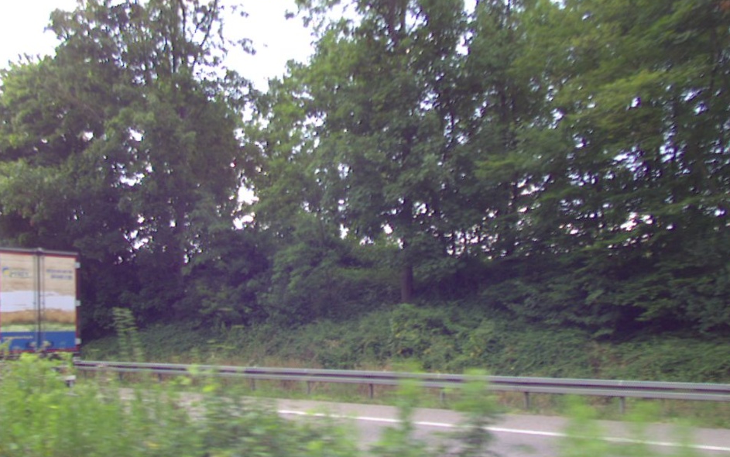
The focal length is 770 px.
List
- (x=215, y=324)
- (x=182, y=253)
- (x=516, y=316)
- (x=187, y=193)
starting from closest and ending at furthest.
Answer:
(x=516, y=316) < (x=215, y=324) < (x=187, y=193) < (x=182, y=253)

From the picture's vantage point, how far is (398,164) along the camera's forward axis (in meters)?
23.5

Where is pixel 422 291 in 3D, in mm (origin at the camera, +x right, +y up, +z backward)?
(1855, -2044, -25864)

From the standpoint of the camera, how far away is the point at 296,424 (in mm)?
14605

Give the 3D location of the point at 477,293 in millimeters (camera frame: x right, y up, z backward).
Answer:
(3421, -1972, -24531)

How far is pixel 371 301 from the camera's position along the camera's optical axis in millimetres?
26172

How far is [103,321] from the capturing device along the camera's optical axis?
64.2ft

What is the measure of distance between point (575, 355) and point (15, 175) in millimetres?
20078

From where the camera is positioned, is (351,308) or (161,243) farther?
(161,243)

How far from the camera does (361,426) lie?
14263mm

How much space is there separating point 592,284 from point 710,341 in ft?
10.5

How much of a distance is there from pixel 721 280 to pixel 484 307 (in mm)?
6677

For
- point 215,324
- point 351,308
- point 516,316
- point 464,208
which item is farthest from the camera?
point 215,324

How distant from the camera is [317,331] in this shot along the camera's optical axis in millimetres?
25097

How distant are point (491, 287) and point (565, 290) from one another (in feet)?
10.5

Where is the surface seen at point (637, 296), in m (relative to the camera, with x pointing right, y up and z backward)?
(6.47, -1.63, -19.44)

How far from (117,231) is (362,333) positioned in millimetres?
14103

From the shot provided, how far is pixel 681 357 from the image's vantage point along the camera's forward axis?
60.3ft

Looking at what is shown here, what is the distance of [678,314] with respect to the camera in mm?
20084

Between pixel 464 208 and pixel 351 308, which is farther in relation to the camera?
pixel 351 308

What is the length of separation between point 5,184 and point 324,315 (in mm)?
12288

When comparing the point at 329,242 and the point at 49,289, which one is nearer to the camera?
the point at 49,289

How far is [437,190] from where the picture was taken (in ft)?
78.0
